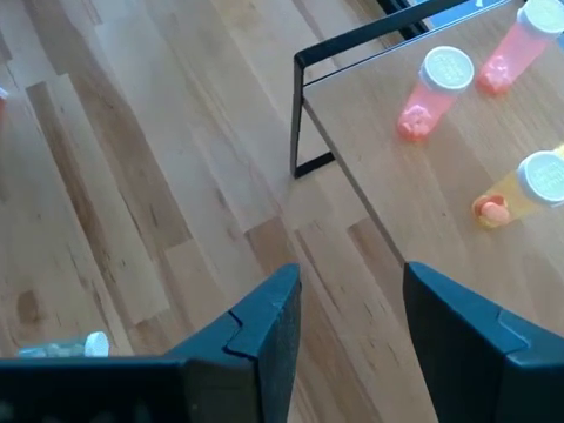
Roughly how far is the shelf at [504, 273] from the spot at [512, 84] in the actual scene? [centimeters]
14.1 cm

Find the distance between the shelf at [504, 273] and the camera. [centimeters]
21.7 cm

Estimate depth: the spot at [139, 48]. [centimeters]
45.0 cm

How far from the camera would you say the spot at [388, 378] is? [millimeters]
341 mm

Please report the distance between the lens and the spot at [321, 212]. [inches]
15.4 in

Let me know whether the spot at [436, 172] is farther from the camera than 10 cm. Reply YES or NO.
YES

